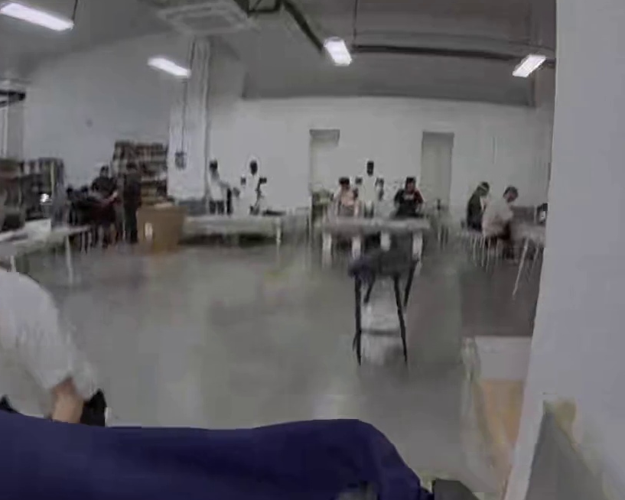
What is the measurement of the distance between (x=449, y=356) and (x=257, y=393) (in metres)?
1.431

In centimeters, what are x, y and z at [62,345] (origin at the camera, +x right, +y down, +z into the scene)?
(-76.2, 25.8, 117.0)

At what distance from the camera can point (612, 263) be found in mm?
671

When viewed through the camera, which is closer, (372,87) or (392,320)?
(392,320)

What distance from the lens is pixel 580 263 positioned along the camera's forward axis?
0.822 meters

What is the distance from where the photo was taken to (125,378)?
112.66 inches

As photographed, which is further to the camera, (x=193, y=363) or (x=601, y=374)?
(x=193, y=363)

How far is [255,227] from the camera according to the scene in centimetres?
760.5

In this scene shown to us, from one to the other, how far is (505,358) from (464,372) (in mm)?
361

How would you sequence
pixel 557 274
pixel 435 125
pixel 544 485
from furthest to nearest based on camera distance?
1. pixel 435 125
2. pixel 557 274
3. pixel 544 485

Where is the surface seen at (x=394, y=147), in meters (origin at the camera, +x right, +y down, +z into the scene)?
(1.313, -1.720, 7.078)

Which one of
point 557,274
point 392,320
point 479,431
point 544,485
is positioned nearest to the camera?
point 544,485

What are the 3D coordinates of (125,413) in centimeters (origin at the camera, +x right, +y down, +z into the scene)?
(-119.3, 95.3, 243.6)

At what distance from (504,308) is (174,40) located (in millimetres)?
7398

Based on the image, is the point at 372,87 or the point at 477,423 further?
the point at 372,87

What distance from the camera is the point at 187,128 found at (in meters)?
7.609

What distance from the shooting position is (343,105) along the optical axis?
23.541ft

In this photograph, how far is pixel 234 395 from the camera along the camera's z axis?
2.627 m

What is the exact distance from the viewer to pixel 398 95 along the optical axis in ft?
23.048

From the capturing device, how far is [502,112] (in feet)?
22.132

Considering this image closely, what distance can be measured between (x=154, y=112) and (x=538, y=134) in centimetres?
695.3

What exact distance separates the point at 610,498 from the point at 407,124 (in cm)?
712.6

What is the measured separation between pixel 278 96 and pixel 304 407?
6071 mm
